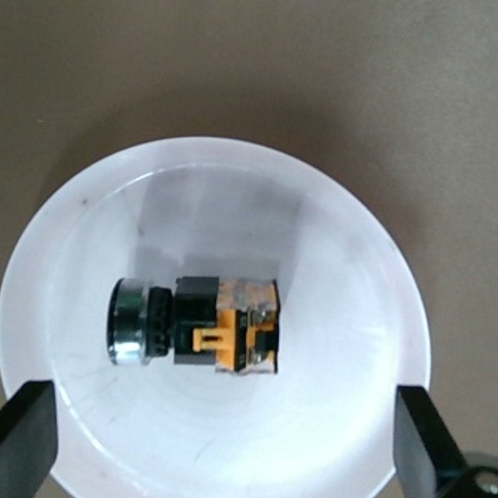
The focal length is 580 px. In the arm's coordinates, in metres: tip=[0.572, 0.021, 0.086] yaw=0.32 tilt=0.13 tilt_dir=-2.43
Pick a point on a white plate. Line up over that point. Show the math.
White plate: pixel (184, 454)
Where the gripper would land: (256, 321)
Error right in the picture ≈ -0.039 m
Error up in the picture ≈ -0.080 m
Picture right, in the arm's axes = (cos(yaw), sin(yaw)) = (cos(0.32), sin(0.32)) = (0.949, 0.315)
Picture up, in the arm's axes = (-sin(yaw), cos(yaw)) = (-0.315, 0.949)
Move = error right * picture right + error up * picture up = -0.039 * (0.949, 0.315) + (-0.080) * (-0.315, 0.949) = (-0.012, -0.088) m
Goal = tip + move = (0.572, 0.021) + (-0.012, -0.088) = (0.560, -0.067) m
Distance to move = sqrt((-0.012)^2 + (-0.088)^2) = 0.089 m
Lined up to begin with (within 0.02 m)? 0.089 >= 0.02, so no
